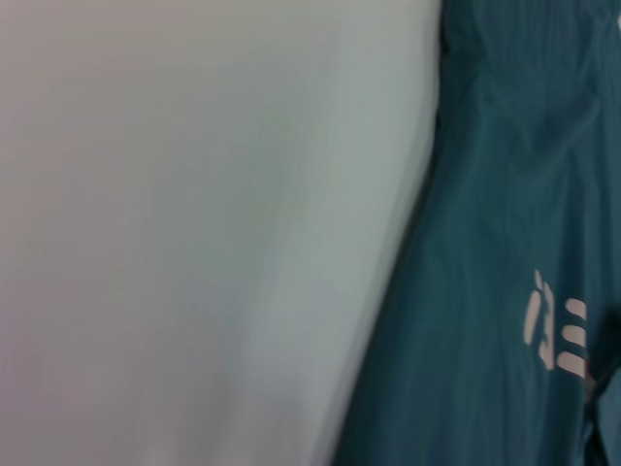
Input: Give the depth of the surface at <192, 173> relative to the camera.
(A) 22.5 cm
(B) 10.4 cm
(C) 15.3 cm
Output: C
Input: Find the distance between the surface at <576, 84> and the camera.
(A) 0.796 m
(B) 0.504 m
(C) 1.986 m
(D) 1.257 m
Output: B
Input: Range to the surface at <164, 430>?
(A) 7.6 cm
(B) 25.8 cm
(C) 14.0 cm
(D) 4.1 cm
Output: C
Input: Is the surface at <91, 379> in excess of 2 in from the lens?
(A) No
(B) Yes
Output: B
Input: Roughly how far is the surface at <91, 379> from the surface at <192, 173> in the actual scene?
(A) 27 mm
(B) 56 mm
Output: B
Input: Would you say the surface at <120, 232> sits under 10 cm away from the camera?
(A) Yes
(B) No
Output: B
